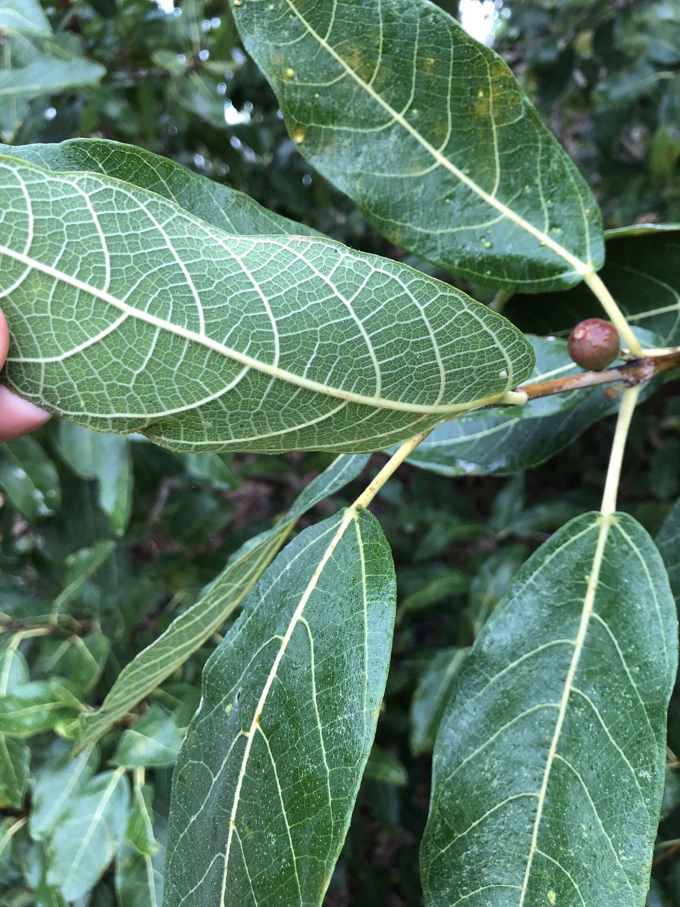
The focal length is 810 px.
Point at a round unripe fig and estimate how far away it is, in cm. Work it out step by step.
Position in the image: (594, 344)
Endpoints: (577, 365), (611, 324)
Size in the image = sqrt((611 - 577)^2 + (365 - 324)^2) = 53 px
Physical size ≈ 1.1 cm
Distance = focal length * physical size / size in the image = 810 * 1.1 / 53 = 16.8 cm
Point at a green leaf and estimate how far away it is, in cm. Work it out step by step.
Position in the image: (210, 604)
Endpoints: (83, 743), (354, 457)
Size in the image = sqrt((354 - 83)^2 + (743 - 457)^2) = 394 px
Physical size ≈ 8.3 cm
Distance = focal length * physical size / size in the image = 810 * 8.3 / 394 = 17.1 cm
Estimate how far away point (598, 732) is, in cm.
14.8
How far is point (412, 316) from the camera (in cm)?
12.8
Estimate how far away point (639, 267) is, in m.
0.197
